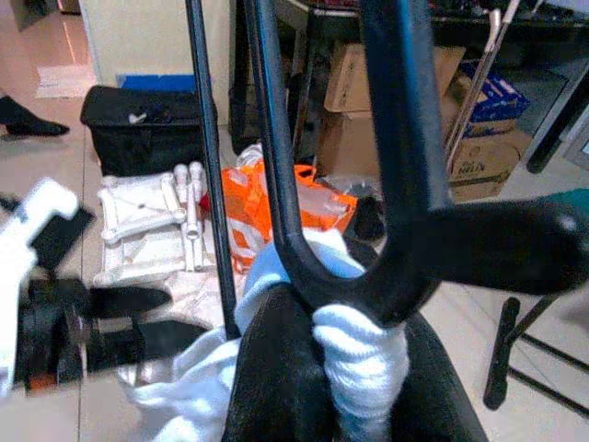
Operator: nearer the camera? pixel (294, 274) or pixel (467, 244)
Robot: pixel (467, 244)
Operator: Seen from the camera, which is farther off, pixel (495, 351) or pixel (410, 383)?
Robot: pixel (495, 351)
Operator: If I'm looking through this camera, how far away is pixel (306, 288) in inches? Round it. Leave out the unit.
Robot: 3
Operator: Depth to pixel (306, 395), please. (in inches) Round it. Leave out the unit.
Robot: 2
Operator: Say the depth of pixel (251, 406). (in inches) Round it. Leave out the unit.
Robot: 2
